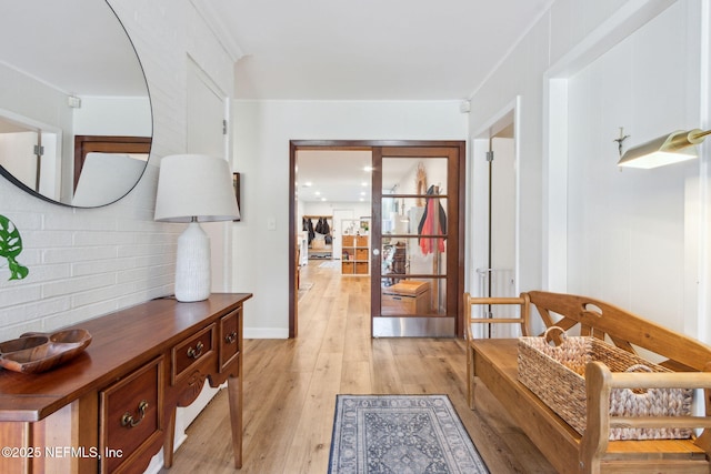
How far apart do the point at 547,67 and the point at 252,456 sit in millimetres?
2714

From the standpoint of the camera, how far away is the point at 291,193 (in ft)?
11.1

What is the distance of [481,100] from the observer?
119 inches

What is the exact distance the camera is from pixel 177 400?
1.05m

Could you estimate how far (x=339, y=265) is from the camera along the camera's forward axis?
10.5 m

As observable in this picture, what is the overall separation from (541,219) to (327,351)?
2114 millimetres

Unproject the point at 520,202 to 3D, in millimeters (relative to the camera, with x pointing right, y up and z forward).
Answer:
(1162, 243, 2297)

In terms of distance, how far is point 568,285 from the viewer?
1.90 meters

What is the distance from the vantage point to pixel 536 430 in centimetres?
130

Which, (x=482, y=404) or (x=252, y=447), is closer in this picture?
(x=252, y=447)

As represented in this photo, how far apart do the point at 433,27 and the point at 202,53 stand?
1510 millimetres

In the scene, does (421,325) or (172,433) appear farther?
(421,325)

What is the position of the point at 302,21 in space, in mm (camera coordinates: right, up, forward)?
(-346, 1412, 2137)

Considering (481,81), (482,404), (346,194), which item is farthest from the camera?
(346,194)

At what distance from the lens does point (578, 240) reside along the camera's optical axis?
1816 mm

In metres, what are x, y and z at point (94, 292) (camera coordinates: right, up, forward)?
(-0.98, -0.21, 1.22)

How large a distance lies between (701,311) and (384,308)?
2589mm

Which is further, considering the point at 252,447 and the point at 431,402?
the point at 431,402

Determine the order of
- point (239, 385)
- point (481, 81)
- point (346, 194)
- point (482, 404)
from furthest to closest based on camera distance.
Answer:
point (346, 194)
point (481, 81)
point (482, 404)
point (239, 385)

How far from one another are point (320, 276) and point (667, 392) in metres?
7.33

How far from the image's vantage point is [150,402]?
0.90 metres

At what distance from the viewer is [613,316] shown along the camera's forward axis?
1.42 metres

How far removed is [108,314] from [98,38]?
104cm
